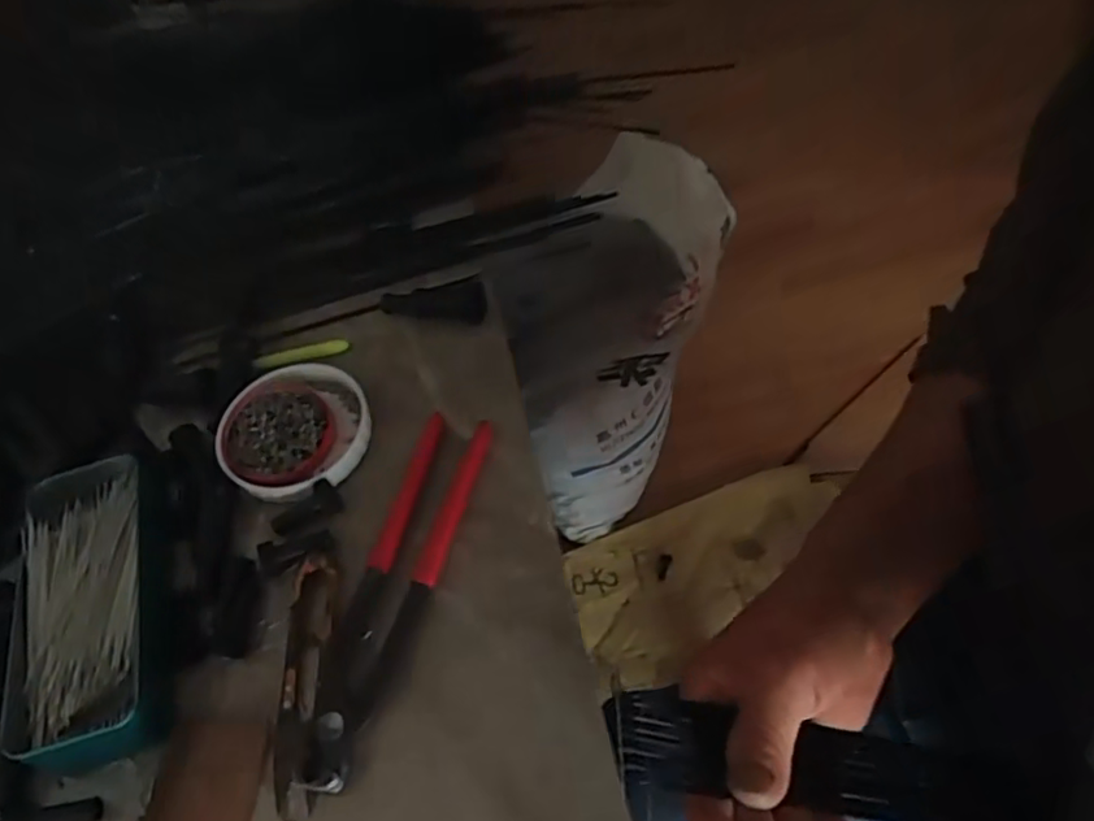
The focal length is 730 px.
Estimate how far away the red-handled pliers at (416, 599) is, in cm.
36.3
